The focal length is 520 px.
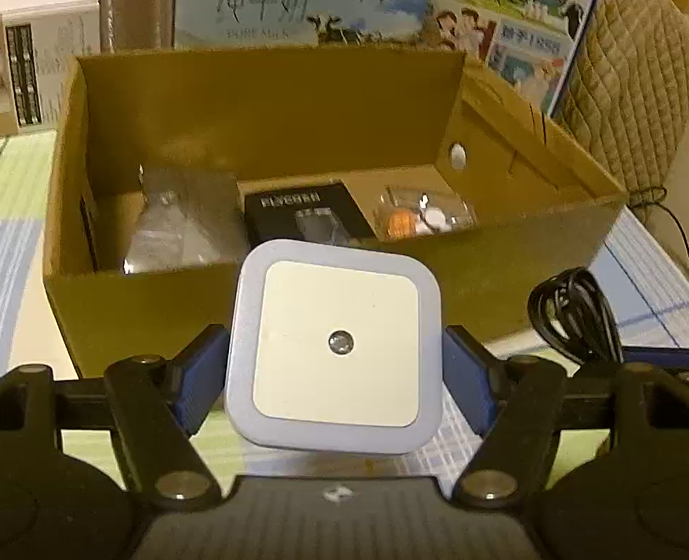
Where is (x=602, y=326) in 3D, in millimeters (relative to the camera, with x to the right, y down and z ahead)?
(100, 21, 186)

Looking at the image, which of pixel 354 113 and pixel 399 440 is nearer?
pixel 399 440

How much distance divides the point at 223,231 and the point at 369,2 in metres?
0.314

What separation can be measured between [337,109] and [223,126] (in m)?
0.097

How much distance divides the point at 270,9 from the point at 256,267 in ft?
1.311

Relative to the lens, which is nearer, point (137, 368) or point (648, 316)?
point (137, 368)

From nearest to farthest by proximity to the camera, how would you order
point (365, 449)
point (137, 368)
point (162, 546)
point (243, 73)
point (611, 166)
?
point (162, 546) → point (137, 368) → point (365, 449) → point (243, 73) → point (611, 166)

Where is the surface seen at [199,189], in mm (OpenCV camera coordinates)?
(-102, -62, 354)

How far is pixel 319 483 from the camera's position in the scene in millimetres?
65

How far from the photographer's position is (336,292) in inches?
5.62

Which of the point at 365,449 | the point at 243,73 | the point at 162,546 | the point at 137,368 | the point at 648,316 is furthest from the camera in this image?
the point at 648,316

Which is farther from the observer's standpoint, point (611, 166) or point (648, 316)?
point (611, 166)

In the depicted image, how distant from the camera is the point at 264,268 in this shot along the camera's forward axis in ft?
0.469

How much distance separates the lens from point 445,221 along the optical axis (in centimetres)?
39.0

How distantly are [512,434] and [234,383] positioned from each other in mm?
76

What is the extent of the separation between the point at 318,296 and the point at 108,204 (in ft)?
1.040

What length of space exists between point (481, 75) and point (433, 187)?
0.393 ft

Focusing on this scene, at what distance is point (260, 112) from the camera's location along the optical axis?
0.396 meters

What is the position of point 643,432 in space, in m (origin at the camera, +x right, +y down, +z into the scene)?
(0.047, 0.026, 0.071)

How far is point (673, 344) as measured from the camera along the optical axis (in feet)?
1.291

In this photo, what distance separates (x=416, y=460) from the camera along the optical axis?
29.6 centimetres

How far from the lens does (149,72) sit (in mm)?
334

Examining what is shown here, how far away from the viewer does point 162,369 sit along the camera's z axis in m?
0.108
